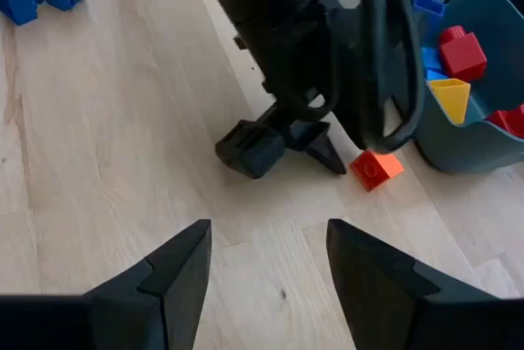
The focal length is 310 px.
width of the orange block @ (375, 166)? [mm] around 36 millimetres
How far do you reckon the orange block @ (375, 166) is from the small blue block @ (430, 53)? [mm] around 172 millimetres
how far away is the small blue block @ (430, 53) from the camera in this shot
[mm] around 345 millimetres
